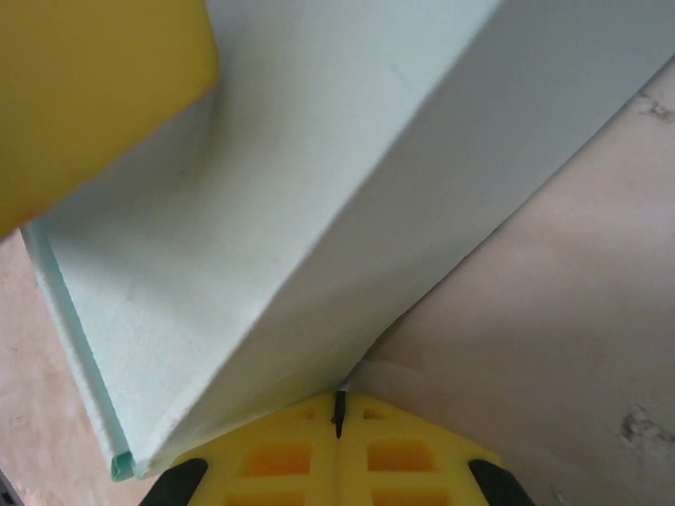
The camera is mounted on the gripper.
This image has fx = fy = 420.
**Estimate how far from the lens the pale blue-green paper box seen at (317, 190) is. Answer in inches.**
2

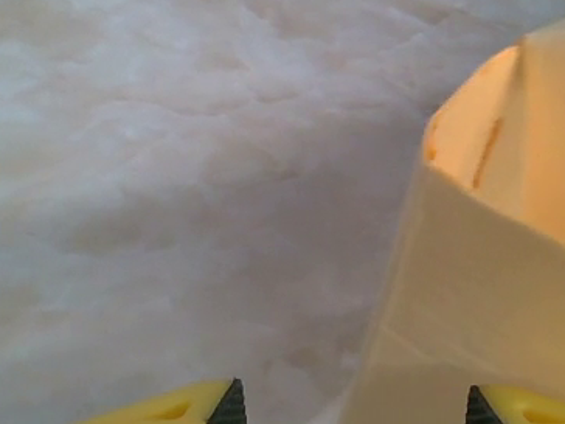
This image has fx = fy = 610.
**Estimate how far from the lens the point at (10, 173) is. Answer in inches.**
9

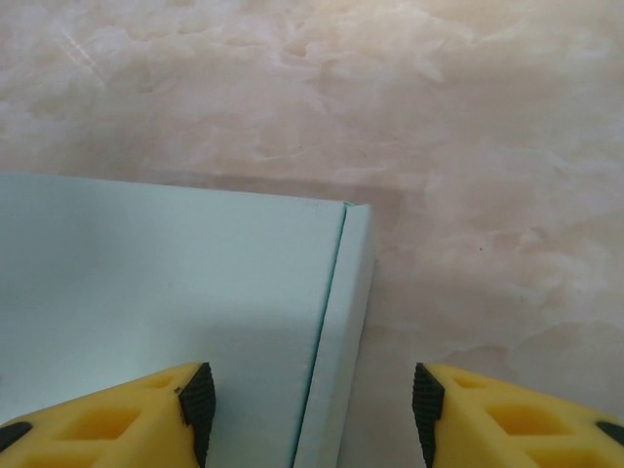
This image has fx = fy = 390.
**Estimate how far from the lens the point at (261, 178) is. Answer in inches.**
7

